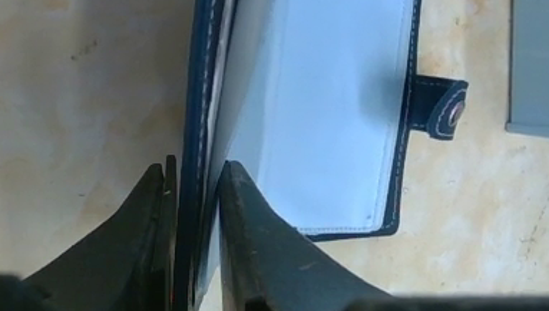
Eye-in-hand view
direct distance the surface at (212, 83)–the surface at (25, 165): 2.7 in
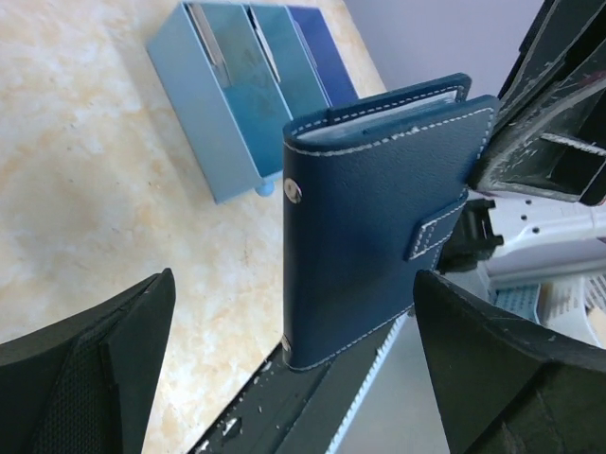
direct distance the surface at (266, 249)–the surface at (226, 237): 2.1 in
